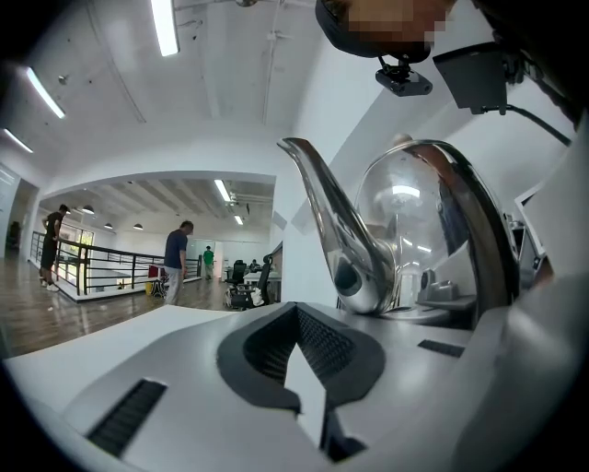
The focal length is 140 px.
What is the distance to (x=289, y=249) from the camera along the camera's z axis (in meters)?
1.405

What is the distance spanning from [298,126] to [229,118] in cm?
128.4

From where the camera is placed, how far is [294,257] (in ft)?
4.536

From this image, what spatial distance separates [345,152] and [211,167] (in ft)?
5.336

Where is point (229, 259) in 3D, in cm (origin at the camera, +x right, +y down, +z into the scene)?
(-224.9, 80.7, 450.6)

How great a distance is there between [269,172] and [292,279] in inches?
49.46

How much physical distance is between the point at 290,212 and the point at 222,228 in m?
4.179

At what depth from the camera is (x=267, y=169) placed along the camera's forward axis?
1.592m

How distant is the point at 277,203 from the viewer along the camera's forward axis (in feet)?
4.930

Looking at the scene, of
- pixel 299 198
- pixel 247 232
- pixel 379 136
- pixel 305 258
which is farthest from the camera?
pixel 247 232

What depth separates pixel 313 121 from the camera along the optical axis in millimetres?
793

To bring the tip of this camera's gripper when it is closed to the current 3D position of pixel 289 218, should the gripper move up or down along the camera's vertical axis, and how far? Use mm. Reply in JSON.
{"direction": "up", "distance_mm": 238}

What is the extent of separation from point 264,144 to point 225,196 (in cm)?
220.4

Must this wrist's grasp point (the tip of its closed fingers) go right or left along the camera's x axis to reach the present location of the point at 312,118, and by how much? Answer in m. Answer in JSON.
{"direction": "right", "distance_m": 0.117}

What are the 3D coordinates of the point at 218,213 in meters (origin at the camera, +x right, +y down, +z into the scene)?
(-2.877, -0.856, 4.833)

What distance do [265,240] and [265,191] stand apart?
187.4 centimetres

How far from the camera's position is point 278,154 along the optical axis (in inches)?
65.67

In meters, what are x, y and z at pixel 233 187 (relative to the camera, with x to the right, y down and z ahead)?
(-1.662, -1.310, 3.467)

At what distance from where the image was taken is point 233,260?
451.8cm

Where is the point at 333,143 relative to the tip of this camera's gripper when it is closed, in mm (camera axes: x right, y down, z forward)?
(167, -474, 441)

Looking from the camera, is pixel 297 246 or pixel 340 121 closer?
pixel 340 121

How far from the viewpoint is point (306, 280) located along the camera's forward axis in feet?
4.227

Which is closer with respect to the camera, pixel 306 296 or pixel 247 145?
pixel 306 296

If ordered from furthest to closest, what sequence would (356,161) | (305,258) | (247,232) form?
(247,232), (305,258), (356,161)

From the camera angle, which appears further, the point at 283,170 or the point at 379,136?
the point at 283,170

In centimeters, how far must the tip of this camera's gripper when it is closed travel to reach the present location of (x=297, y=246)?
129.4

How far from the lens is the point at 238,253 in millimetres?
4601
